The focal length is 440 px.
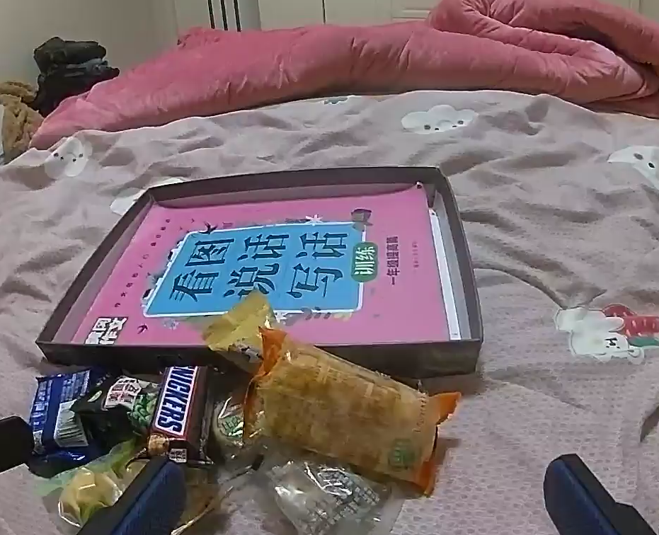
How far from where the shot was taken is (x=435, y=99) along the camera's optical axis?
56.9 centimetres

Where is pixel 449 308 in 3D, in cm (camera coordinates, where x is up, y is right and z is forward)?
(-2.6, 8.0, 28.2)

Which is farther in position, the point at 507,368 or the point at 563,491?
the point at 507,368

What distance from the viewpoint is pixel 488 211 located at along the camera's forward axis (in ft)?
1.154

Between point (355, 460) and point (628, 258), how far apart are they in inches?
11.15

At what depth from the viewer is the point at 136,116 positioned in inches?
28.16

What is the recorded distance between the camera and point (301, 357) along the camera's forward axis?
18.7 cm

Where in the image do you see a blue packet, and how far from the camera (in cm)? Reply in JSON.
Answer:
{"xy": [58, 412], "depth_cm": 22.0}

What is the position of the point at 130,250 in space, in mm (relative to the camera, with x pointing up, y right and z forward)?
(21, -190, 387)

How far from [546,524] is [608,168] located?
38.1 centimetres

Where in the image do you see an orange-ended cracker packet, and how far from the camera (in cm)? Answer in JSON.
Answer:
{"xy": [351, 412], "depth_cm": 17.8}

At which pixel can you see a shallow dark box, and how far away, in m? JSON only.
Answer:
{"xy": [463, 262], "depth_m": 0.290}

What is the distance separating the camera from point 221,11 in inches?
114.27

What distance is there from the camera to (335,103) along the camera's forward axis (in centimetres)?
60.9

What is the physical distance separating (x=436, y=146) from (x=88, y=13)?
278.0 centimetres

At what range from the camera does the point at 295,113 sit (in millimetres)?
593

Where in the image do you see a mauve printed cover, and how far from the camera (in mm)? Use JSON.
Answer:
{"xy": [619, 405], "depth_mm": 198}

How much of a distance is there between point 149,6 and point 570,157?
3.424 m

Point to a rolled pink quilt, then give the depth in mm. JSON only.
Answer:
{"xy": [443, 50], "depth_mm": 731}

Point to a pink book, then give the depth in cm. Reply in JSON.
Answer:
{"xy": [267, 234], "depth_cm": 38.1}

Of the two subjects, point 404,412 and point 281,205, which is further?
point 281,205

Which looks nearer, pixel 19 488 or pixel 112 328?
pixel 19 488

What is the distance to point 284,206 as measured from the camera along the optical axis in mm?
419
